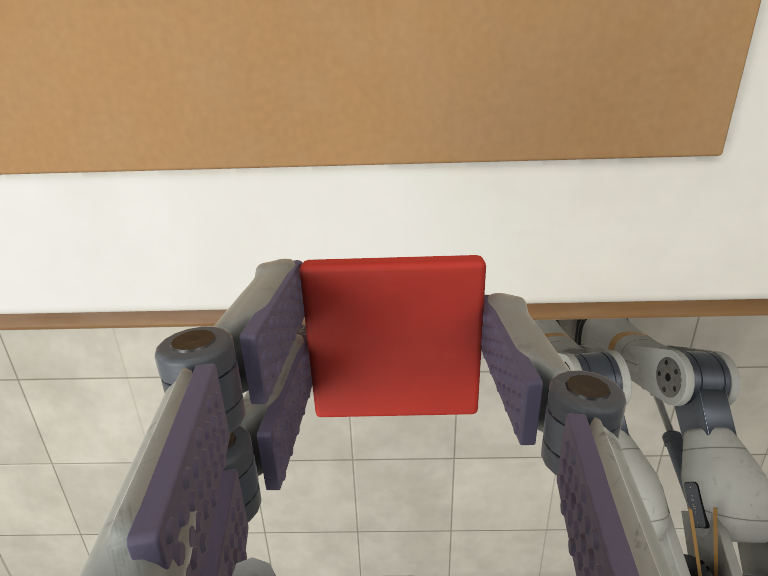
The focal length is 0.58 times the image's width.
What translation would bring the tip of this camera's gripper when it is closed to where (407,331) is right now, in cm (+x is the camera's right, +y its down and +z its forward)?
(0.4, -0.4, 0.9)

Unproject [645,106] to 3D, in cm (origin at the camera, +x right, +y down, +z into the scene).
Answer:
(15.1, -10.5, 26.4)

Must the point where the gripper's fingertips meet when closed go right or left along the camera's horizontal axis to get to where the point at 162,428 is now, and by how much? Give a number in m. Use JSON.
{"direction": "left", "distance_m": 0.037}

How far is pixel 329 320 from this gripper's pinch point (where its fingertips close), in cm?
2.2

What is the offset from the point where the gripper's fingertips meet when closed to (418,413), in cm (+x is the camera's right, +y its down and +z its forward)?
(0.9, 2.4, 2.1)

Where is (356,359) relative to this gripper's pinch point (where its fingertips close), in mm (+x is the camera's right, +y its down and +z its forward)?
(-12, 5, 13)

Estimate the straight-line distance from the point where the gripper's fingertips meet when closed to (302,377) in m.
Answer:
0.03

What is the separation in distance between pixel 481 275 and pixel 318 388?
64mm

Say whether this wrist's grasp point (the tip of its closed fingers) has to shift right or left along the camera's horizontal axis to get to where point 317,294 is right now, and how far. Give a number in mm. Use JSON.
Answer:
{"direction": "left", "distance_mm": 23}

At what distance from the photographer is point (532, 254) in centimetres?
30.4

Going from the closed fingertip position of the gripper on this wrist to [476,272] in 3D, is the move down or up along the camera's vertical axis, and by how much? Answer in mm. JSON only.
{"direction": "up", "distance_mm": 22}

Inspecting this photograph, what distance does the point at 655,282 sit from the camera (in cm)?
31.1

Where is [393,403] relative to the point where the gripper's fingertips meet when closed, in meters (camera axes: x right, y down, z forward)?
(0.000, 0.021, 0.019)

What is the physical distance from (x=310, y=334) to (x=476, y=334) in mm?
51

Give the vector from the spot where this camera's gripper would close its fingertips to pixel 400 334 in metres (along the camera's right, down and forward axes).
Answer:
(0.002, -0.003, 0.009)

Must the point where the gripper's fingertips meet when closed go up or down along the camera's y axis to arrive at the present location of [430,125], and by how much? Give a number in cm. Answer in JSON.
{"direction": "up", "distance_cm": 11.4}

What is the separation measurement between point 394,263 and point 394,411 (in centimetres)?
5.2

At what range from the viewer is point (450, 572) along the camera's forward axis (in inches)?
60.36

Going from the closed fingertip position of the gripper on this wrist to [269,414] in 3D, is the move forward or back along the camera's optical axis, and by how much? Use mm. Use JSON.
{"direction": "back", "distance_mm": 19}

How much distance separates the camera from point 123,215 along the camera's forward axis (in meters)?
0.30
